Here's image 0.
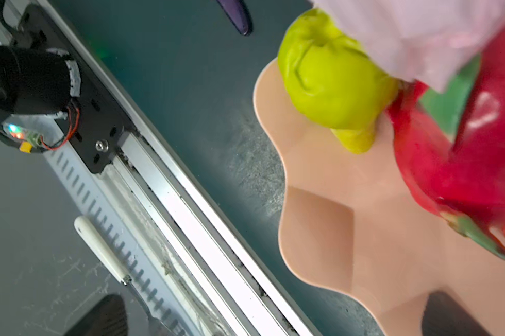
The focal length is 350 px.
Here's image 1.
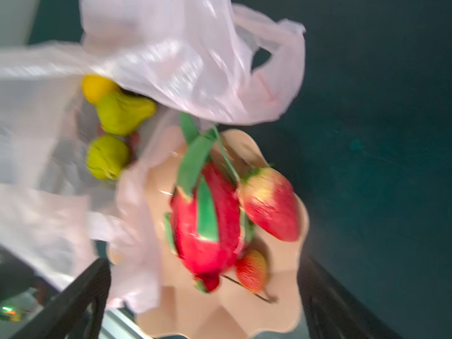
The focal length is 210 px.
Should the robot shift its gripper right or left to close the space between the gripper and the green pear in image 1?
left
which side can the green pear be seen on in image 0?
right
